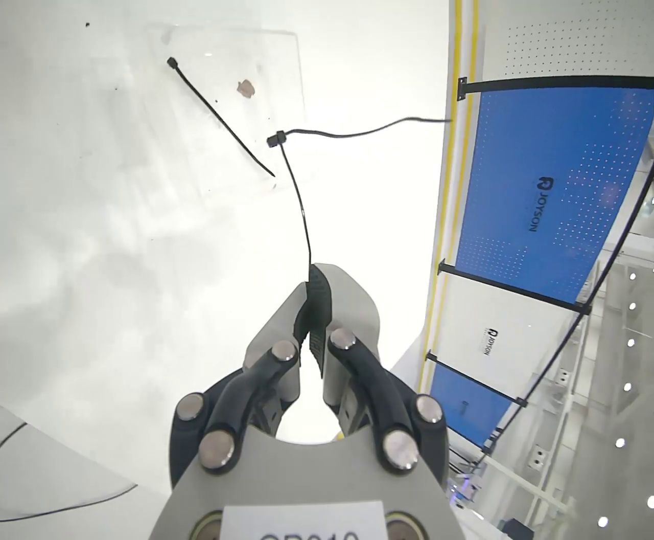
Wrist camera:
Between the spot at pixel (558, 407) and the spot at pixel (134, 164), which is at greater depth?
The spot at pixel (558, 407)

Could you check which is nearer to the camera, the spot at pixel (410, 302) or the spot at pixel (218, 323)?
The spot at pixel (218, 323)

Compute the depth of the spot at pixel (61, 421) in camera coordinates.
15.9 cm

